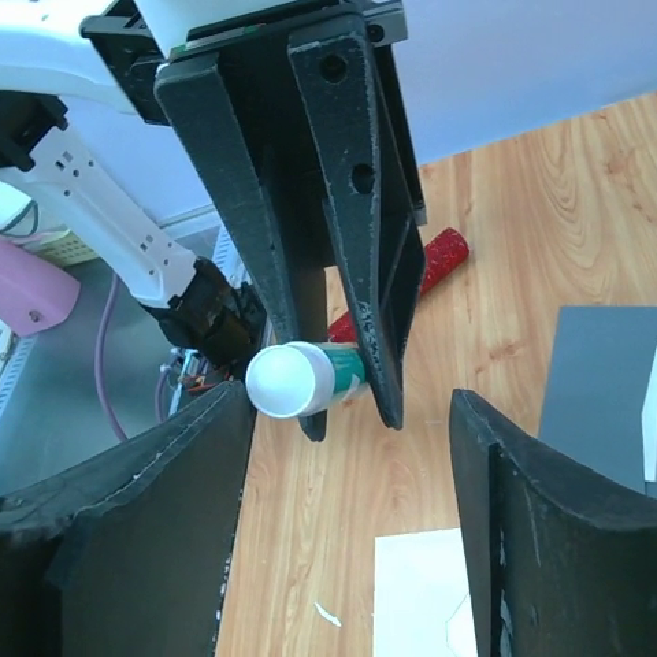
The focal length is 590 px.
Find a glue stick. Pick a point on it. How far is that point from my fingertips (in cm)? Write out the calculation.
Where the fingertips would meet: pixel (347, 396), depth ≈ 14.9 cm
Glue stick: pixel (305, 375), depth ≈ 14.0 cm
Ahead = object depth - fingertip depth = 14.0 - 14.9 = -0.9 cm
Right of the fingertips ≈ -0.9 cm
Down from the fingertips ≈ -0.6 cm
Distance = sqrt(ahead^2 + right^2 + down^2) = sqrt((-0.9)^2 + (-0.9)^2 + (-0.6)^2) = 1.4 cm
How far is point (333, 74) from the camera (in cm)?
16.7
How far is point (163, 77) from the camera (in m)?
0.170
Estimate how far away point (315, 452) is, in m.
0.605
